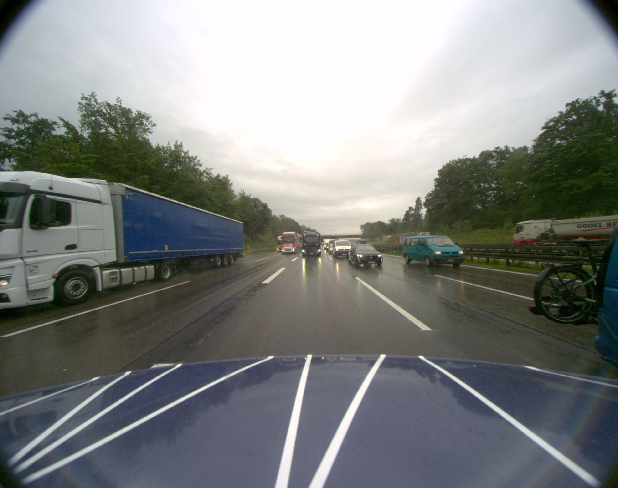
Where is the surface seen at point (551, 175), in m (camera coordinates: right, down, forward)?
(42.16, -12.31, 37.86)

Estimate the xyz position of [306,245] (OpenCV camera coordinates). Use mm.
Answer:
(-463, -87, 28024)

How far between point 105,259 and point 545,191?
60051mm

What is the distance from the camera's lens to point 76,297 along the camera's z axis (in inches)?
247

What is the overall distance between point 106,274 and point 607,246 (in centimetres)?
1115

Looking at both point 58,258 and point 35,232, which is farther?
point 58,258

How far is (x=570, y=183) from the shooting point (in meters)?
34.5

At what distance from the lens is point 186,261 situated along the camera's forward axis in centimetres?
1171

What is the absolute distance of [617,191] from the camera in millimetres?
35613

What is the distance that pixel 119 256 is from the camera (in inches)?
309

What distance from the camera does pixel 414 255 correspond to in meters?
14.3

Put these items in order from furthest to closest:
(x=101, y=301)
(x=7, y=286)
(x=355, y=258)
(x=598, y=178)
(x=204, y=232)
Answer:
1. (x=598, y=178)
2. (x=355, y=258)
3. (x=204, y=232)
4. (x=101, y=301)
5. (x=7, y=286)

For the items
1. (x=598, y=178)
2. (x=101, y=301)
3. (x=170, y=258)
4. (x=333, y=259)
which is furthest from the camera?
(x=598, y=178)

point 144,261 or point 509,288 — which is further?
point 144,261

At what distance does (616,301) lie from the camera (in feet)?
6.52

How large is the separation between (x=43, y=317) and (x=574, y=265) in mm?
10591

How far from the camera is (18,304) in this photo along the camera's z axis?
201 inches

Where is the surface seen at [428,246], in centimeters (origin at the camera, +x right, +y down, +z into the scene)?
(750, 0, 1375)

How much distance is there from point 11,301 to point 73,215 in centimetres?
320

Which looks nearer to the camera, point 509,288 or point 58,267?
point 509,288

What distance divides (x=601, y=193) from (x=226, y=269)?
59437 mm

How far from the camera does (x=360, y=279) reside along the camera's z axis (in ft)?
32.1

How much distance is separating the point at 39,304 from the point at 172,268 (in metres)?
4.85
